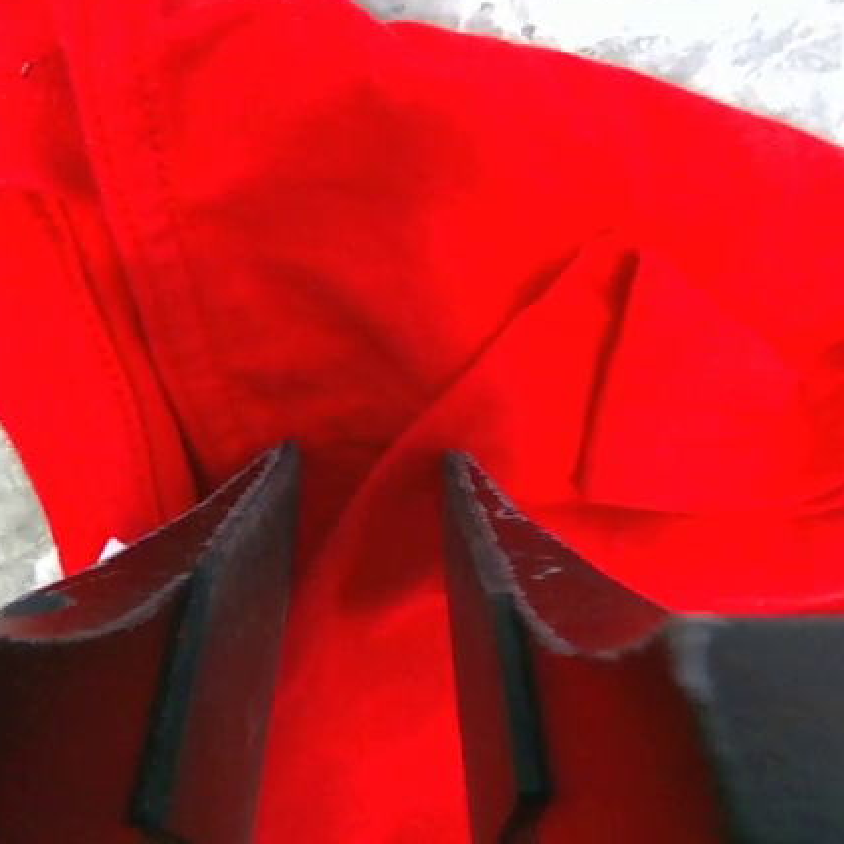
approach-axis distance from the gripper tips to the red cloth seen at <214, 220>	0.017m
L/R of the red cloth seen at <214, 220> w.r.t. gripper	Left
